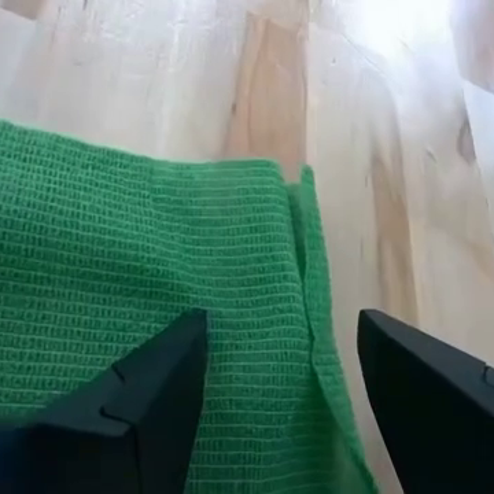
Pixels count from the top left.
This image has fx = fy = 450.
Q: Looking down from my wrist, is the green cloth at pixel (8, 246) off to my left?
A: Yes
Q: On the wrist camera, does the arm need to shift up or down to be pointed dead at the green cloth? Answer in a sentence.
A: To point straight at the green cloth, the robot's hand shifts in its camera picture up.
